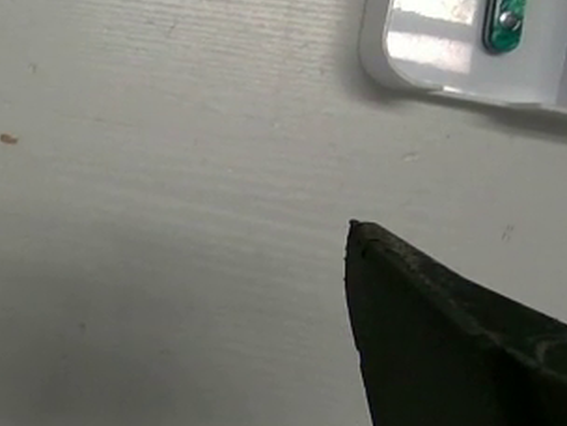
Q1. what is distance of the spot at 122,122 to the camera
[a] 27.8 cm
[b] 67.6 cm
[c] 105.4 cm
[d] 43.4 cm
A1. [a]

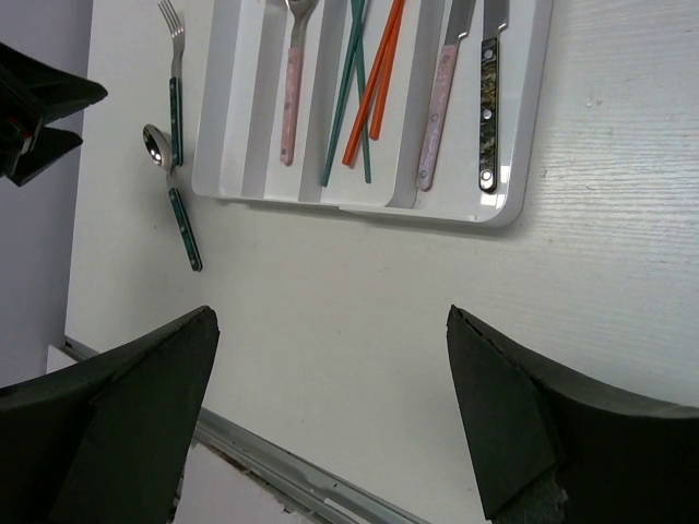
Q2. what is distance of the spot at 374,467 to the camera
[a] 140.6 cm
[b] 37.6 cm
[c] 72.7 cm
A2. [b]

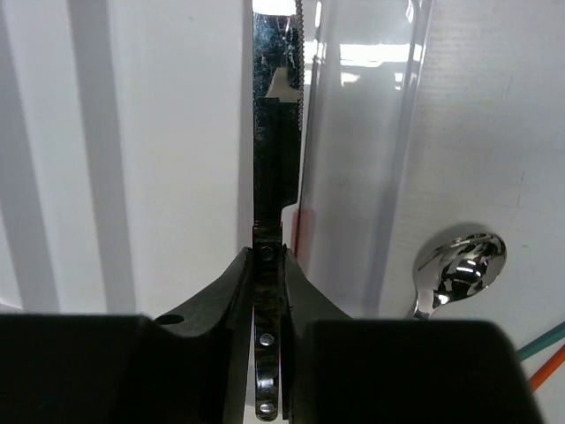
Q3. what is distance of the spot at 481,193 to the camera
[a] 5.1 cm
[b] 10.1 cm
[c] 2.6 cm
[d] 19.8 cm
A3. [d]

